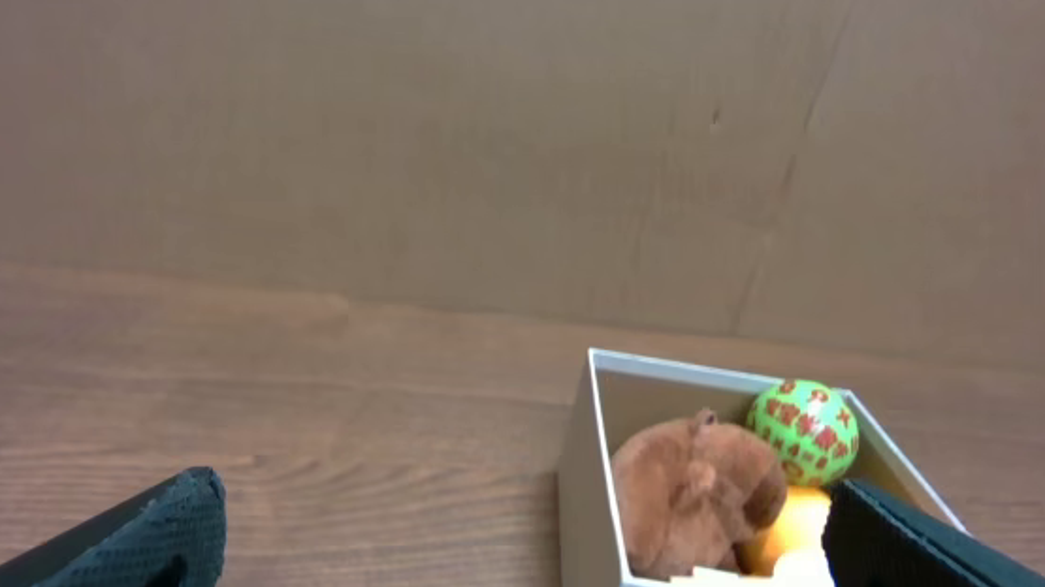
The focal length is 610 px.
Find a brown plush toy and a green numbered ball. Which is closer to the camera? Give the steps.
Brown plush toy: at (699, 476), depth: about 32.1 cm
Green numbered ball: at (803, 420), depth: about 36.2 cm
Depths: 32.1 < 36.2
Closer: brown plush toy
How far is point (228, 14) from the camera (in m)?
0.514
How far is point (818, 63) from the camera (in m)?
0.591
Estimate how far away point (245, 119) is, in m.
0.552
